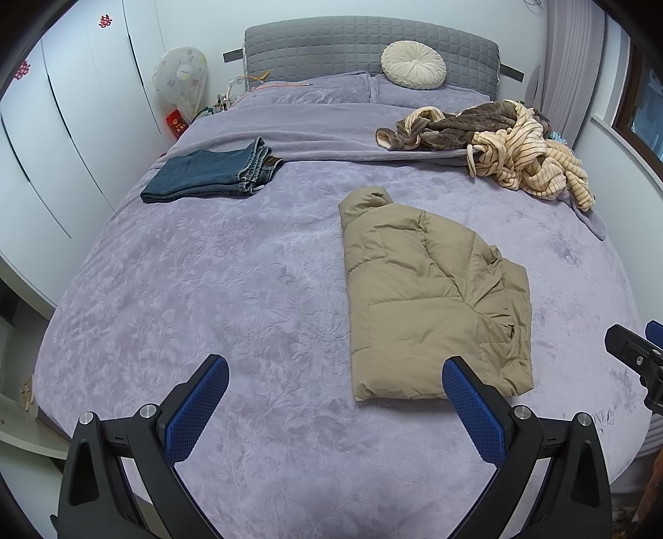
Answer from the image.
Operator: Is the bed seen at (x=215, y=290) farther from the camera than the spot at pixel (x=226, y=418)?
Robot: Yes.
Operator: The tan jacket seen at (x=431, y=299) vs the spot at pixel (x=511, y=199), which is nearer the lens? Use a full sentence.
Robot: Between the tan jacket seen at (x=431, y=299) and the spot at pixel (x=511, y=199), the one closer to the camera is the tan jacket seen at (x=431, y=299).
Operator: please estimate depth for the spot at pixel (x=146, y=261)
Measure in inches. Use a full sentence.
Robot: The range from the camera to the spot at pixel (x=146, y=261) is 19.7 in.
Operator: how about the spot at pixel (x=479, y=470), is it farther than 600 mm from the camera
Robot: No.
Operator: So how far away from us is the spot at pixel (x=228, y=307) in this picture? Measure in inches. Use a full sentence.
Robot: The camera sees the spot at pixel (x=228, y=307) at a depth of 17.0 in.
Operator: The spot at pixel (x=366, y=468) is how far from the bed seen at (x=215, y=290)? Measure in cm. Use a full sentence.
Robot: The distance separating the bed seen at (x=215, y=290) and the spot at pixel (x=366, y=468) is roughly 39.7 cm.
